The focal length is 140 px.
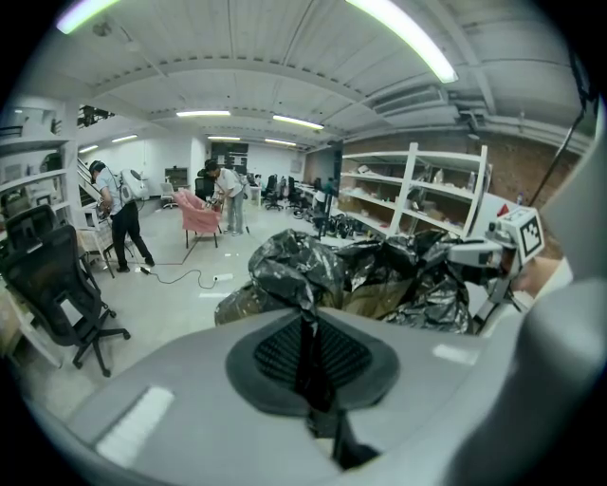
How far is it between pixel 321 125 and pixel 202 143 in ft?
15.374

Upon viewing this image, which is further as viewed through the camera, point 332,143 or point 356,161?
point 356,161

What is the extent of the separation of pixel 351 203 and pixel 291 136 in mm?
3933

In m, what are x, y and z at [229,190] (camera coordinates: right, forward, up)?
(-1.266, 2.201, 0.803)

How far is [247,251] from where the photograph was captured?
221.3 centimetres

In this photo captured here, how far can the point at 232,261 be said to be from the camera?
188.1 centimetres

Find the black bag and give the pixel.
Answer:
(305, 323)

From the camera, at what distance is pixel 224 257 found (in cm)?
193.4

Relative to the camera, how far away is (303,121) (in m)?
2.789

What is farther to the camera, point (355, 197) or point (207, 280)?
point (355, 197)

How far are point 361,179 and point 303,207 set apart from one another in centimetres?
271.1

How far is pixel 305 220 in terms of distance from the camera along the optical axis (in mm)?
4252

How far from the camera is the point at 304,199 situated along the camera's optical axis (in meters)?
5.951

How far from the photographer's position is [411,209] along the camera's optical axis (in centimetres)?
192.1

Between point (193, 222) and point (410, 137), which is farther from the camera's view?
point (410, 137)

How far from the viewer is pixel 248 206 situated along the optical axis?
4.986m

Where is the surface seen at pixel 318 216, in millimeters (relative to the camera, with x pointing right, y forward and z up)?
(223, 2375, 350)

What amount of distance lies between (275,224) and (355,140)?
11.483ft
